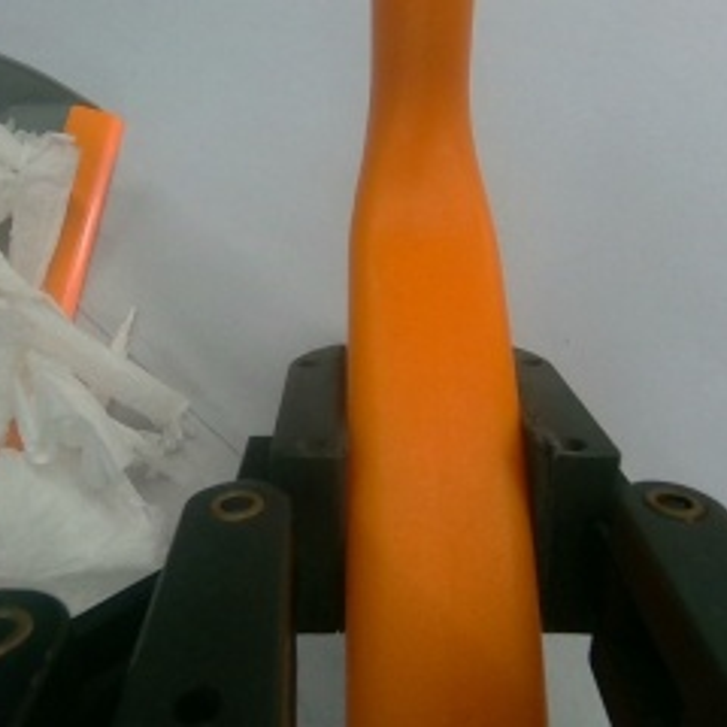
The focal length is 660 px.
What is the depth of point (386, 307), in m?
0.09
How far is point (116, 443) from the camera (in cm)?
14.9
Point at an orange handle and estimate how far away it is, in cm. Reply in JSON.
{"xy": [443, 613], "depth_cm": 7.3}
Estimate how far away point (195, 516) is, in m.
0.07
